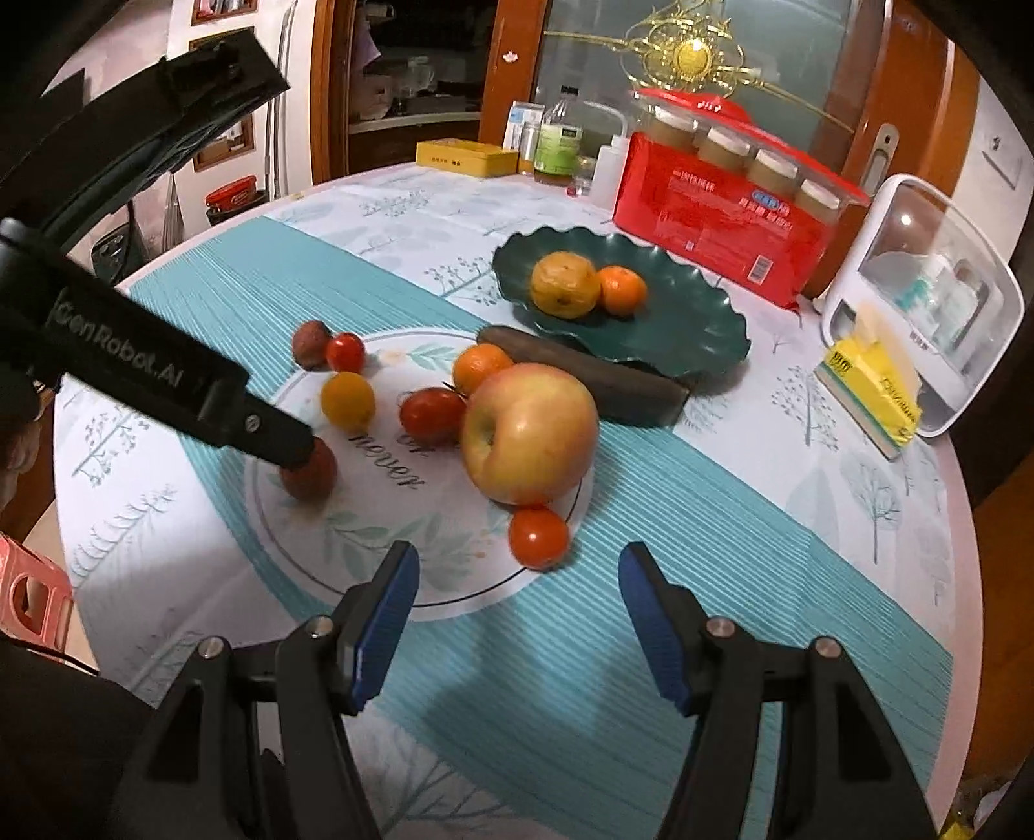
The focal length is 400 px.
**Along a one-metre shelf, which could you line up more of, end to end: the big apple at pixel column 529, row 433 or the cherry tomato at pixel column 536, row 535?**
the cherry tomato

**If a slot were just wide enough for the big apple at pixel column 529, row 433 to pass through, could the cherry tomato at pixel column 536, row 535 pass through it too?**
yes

